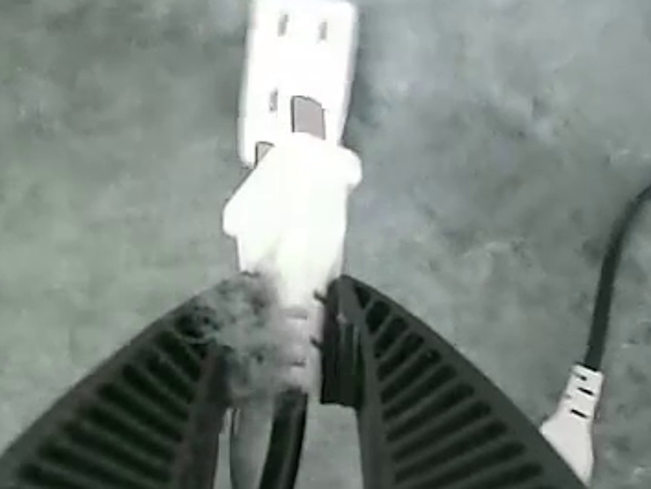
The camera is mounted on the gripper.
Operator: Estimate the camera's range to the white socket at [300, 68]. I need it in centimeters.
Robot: 24 cm.
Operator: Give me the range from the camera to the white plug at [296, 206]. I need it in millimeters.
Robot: 137 mm.
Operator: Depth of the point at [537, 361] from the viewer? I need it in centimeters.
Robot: 27 cm.
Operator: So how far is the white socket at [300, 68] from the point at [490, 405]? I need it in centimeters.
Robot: 15 cm.
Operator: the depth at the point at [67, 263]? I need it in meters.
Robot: 0.25 m.
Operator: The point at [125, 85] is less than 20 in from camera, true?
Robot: Yes.
